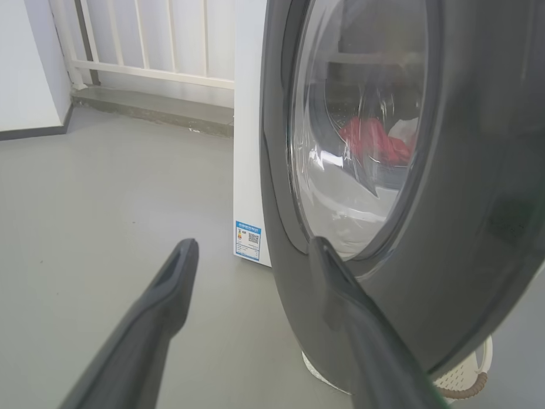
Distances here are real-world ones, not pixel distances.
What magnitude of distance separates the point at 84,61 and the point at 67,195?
2.850 feet

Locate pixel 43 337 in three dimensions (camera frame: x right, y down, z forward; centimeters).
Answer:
(-45.5, 26.7, 52.9)

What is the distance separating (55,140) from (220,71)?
2.729ft

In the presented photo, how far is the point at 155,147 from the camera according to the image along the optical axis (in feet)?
4.00

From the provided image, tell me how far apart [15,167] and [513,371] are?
5.324ft

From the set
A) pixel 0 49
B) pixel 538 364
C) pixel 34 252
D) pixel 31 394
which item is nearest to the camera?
pixel 31 394

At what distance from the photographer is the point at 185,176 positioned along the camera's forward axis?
1043mm

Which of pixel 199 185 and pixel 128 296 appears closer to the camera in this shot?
pixel 128 296

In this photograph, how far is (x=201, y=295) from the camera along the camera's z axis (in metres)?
0.64

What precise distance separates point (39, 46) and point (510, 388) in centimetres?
179.6

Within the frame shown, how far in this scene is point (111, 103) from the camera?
4.537ft

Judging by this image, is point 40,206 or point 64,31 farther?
point 64,31

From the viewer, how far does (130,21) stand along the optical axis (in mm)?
1187

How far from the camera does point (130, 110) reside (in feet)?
4.51

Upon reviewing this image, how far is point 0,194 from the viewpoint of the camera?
2.934 feet

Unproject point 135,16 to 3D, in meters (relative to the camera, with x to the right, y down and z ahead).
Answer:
(-0.597, -0.825, 1.166)

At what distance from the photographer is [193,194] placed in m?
0.95

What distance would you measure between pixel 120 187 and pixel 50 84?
2.210 feet

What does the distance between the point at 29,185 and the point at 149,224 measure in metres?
0.54

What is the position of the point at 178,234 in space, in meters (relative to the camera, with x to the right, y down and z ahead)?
(-0.265, 0.086, 0.796)

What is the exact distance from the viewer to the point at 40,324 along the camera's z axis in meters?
0.55

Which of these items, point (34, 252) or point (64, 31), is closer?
point (34, 252)

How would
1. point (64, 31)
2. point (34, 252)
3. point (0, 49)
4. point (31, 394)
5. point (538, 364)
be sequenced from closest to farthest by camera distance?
point (31, 394)
point (538, 364)
point (34, 252)
point (0, 49)
point (64, 31)
